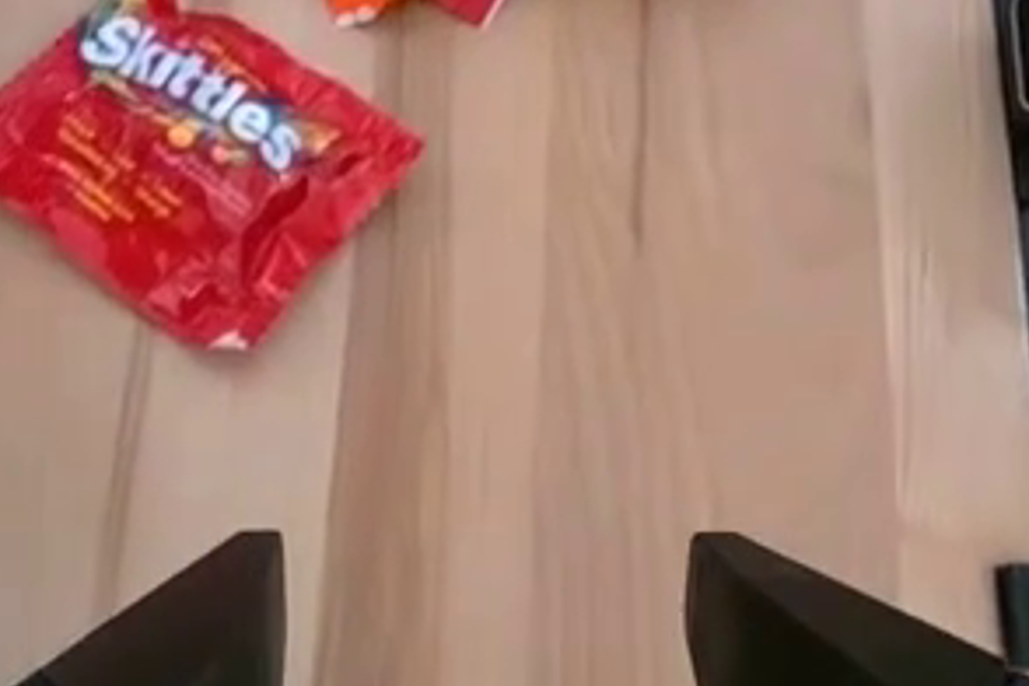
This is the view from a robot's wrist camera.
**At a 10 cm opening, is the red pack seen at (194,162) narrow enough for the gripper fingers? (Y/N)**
Y

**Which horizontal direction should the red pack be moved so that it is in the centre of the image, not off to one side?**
right

